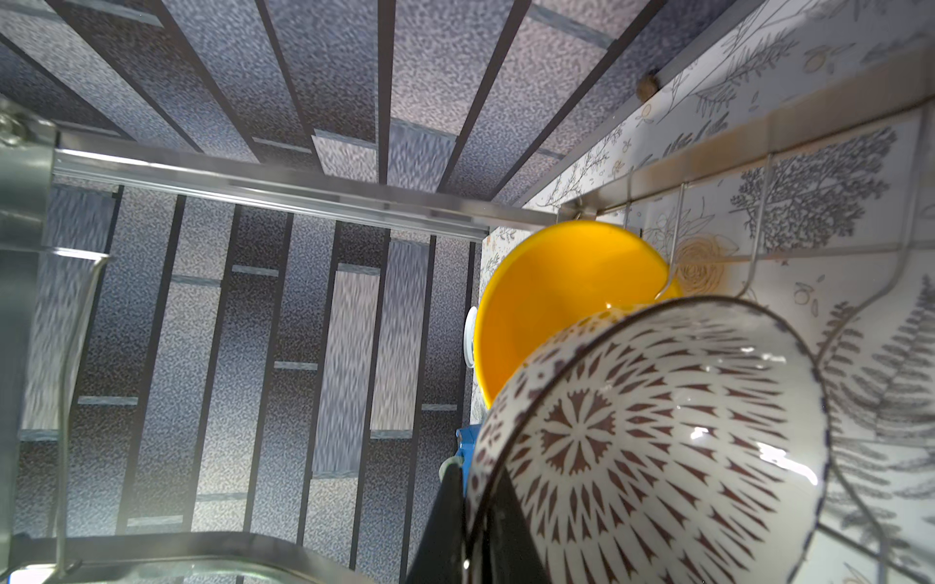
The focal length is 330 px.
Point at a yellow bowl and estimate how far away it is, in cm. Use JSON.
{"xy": [582, 266], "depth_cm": 17.0}
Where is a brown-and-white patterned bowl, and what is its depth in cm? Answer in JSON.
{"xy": [654, 434], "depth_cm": 13.1}
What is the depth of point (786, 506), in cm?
10.4
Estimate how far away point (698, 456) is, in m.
0.123
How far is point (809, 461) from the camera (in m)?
0.099
